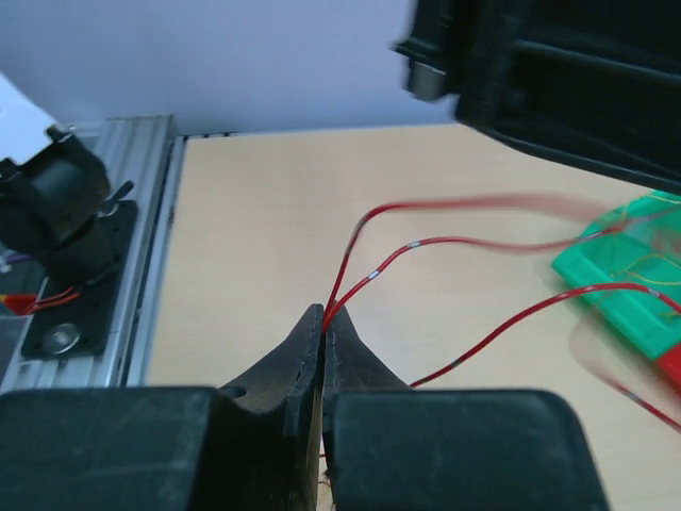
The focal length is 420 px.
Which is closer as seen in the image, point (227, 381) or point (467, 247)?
point (227, 381)

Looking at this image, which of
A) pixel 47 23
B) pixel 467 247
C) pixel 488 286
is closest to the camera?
pixel 488 286

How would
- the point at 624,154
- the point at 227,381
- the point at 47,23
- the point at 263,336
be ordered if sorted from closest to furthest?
the point at 624,154
the point at 227,381
the point at 263,336
the point at 47,23

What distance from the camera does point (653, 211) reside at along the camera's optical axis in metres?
0.428

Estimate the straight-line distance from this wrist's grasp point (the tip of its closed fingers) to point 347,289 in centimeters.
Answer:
27.7

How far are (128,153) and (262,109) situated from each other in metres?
0.200

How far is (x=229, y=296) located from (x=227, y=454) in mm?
393

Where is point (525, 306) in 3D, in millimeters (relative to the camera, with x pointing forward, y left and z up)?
(420, -183, -48)

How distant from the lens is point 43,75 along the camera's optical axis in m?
0.556

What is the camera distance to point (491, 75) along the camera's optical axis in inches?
3.97

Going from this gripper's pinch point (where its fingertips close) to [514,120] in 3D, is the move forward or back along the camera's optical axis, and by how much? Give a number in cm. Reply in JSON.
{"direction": "back", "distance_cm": 4.0}

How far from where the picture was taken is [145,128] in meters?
0.592

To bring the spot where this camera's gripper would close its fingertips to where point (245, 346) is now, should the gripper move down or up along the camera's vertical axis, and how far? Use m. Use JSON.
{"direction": "down", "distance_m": 0.061}

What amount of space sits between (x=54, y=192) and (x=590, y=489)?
384 mm

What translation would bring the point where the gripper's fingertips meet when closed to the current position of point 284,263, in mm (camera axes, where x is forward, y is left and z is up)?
(295, 56, 14)

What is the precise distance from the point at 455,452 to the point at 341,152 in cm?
56.4

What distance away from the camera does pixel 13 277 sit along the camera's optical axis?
0.417 meters

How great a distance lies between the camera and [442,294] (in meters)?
0.425

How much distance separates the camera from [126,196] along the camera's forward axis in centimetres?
49.6

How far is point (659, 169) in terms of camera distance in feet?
0.323

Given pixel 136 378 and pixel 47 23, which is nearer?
pixel 136 378

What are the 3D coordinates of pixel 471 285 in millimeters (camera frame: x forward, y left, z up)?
(433, -133, -28)

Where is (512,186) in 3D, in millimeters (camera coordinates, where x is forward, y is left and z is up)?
(538, -218, 92)

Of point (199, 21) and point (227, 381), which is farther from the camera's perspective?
point (199, 21)

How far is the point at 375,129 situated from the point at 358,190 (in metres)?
0.139

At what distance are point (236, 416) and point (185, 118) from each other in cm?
66.9

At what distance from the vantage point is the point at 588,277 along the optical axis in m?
0.397
